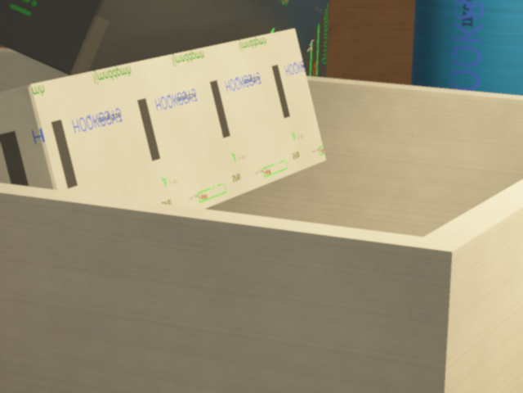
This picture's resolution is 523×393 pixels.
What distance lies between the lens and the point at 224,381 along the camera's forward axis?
497 mm

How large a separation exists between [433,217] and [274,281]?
29.5 centimetres

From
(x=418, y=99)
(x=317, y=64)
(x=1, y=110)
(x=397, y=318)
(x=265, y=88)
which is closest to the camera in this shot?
(x=397, y=318)

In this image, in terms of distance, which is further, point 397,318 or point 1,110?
point 1,110

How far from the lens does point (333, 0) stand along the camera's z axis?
4.50 metres

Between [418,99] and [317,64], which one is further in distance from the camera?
[317,64]

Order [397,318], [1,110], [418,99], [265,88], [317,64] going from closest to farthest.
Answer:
[397,318]
[1,110]
[265,88]
[418,99]
[317,64]

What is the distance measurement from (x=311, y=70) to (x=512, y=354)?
38.2 centimetres

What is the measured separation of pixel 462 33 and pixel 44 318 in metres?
0.39

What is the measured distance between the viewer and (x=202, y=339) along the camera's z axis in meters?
0.50

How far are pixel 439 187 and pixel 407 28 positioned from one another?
3.94 meters

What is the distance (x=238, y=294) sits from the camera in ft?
1.61

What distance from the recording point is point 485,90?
85.5 cm

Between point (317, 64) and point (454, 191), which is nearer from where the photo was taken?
point (454, 191)

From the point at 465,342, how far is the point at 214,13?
22.8 centimetres

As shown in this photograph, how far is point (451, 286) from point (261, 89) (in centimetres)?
23.8

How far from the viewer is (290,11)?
2.404 feet

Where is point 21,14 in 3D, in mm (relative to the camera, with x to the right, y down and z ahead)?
(-82, -62, 596)

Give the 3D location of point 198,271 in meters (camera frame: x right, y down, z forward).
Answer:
(-0.018, 0.021, 0.494)

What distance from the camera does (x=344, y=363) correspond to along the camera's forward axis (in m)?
0.48

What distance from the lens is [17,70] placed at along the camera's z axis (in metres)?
0.85

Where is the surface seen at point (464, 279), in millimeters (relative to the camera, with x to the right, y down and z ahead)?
(55, 23, 475)

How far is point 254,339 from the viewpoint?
490 millimetres
